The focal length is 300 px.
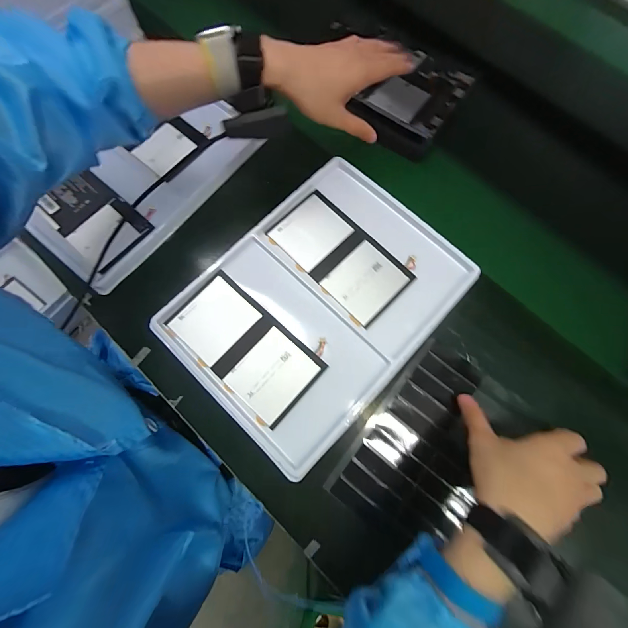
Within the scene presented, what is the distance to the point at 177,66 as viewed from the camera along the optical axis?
275mm

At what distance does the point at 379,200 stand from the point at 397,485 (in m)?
0.34

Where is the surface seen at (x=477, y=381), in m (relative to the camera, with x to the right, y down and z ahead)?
(0.194, 0.081, 0.357)

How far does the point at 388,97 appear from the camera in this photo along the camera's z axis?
45.4 cm

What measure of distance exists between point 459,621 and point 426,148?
0.51 m

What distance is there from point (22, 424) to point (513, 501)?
0.35 meters

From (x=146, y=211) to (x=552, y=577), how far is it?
552mm

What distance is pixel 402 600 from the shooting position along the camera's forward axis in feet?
0.74

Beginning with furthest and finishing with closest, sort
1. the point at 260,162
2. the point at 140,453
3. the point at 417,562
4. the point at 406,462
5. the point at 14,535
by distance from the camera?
the point at 260,162 > the point at 406,462 > the point at 140,453 > the point at 417,562 > the point at 14,535

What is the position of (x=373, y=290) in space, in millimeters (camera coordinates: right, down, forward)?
(71, -28, 358)

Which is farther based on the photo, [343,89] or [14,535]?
[343,89]

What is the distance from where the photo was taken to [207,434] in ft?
1.15

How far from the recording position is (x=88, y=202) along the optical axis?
0.41m

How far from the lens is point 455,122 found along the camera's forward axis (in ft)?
1.50

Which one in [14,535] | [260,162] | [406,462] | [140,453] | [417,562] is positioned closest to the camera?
[14,535]

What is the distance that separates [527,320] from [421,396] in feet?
0.58

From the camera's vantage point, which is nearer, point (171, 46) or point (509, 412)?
point (171, 46)

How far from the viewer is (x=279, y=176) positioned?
1.522 ft

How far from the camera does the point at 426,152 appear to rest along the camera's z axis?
0.44 metres

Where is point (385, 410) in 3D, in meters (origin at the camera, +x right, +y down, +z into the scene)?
(0.084, 0.113, 0.351)

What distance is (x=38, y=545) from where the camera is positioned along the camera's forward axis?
16.8cm

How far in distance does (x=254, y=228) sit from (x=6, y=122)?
0.22 meters

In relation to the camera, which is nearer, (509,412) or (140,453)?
(140,453)
